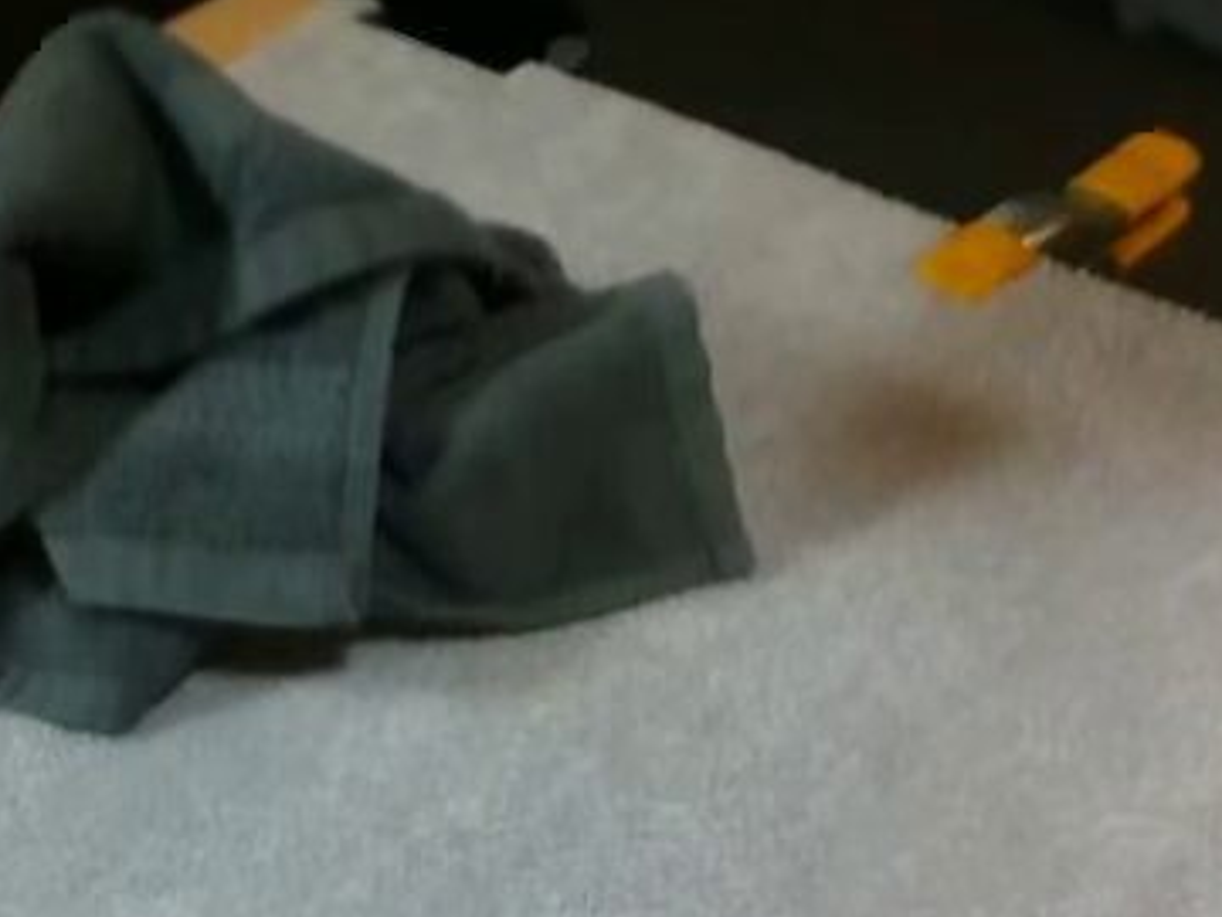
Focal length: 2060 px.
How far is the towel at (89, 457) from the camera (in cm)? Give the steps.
Real span ≈ 16.6 cm
Edges: (4, 100), (149, 704)
Span in the image = √((149 - 4)² + (704 - 100)²) = 621 px
Distance from the camera = focal length × real span / span in the image = 2060 × 16.6 / 621 = 55.1 cm
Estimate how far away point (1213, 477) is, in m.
0.600
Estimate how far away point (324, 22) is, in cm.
82.6
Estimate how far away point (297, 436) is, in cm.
53.3
